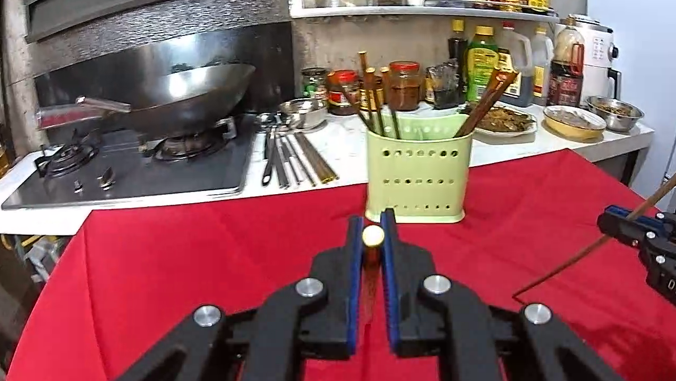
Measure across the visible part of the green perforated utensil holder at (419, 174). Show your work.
Real size ≈ 15.1 cm
Edge pixels: (417, 222), (420, 117)
Apparent size = √((420 - 417)² + (222 - 117)²) = 105 px
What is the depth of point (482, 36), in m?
0.90
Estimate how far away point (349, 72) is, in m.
0.88
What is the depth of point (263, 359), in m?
0.05
